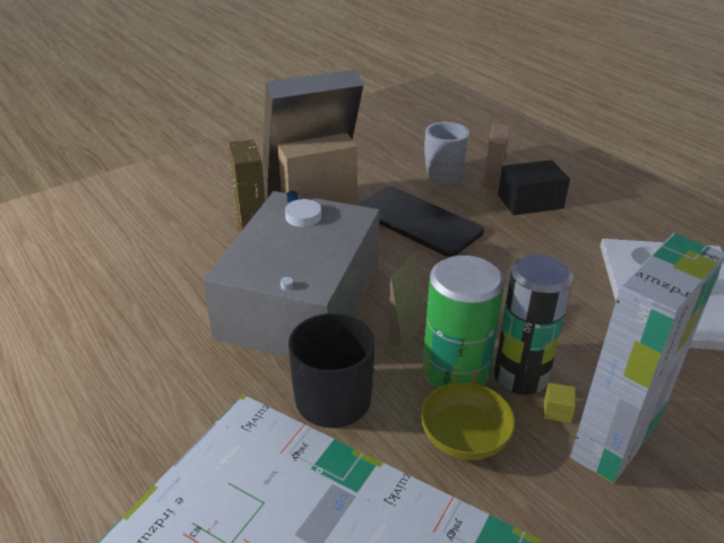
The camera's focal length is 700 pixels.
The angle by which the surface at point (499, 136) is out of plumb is 89°.
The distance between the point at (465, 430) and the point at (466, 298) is 0.124 metres.
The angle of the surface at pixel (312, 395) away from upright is 2°.
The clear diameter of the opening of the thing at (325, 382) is 0.071 metres.
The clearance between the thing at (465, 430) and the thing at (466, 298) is 0.004 metres.
